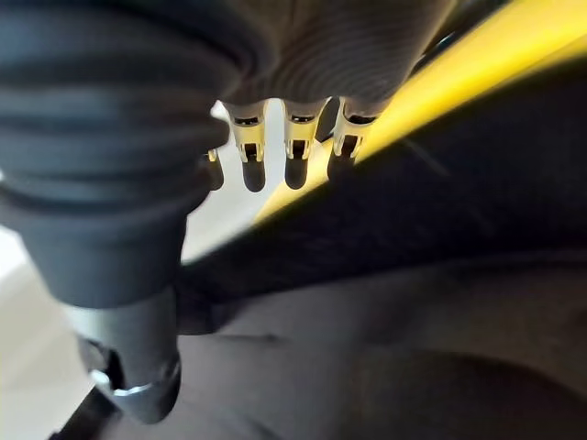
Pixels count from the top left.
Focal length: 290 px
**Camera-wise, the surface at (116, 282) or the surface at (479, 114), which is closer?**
The surface at (116, 282).

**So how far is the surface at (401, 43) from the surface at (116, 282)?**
Around 0.082 metres.

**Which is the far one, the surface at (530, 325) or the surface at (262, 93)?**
The surface at (530, 325).

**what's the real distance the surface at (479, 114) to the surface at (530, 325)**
Around 0.114 metres.

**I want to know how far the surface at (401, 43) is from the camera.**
Around 0.065 metres.

